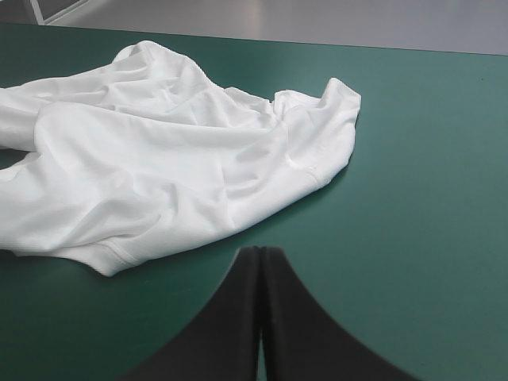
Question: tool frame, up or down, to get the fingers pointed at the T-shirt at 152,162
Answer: down

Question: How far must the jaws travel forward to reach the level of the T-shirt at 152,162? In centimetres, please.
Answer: around 29.0 cm

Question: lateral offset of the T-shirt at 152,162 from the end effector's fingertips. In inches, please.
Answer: left 4.3 in

